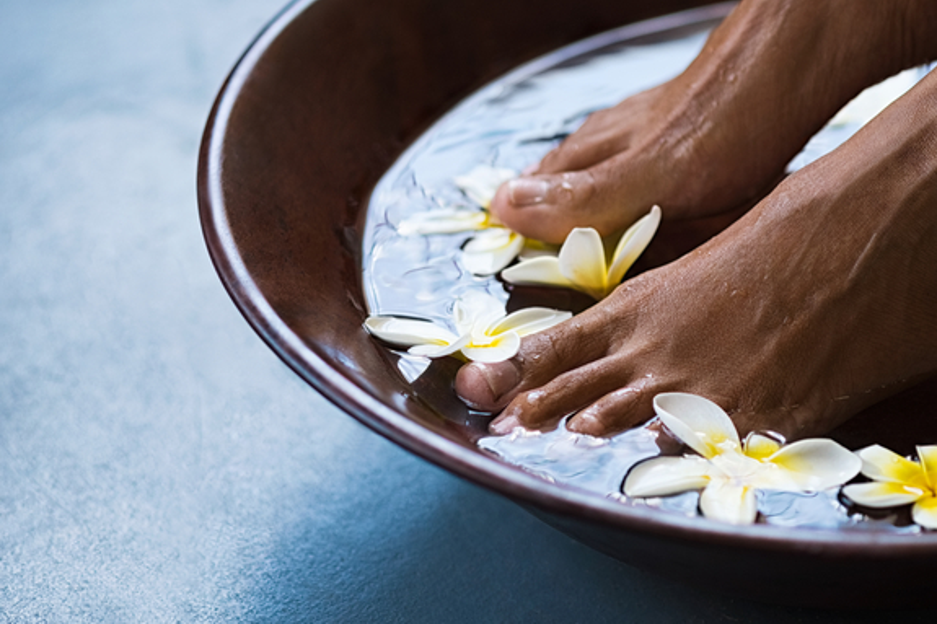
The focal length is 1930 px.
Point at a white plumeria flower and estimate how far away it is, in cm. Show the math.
Location: (734, 461)
Edges: (636, 465), (857, 473)
Span in the image = √((857 − 636)² + (473 − 465)²) = 221 px
Physical span ≈ 6.4 cm
Distance = focal length × physical span / span in the image = 1930 × 6.4 / 221 = 55.9 cm
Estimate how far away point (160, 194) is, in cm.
81.7
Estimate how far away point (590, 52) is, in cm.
81.5
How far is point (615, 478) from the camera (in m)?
0.561
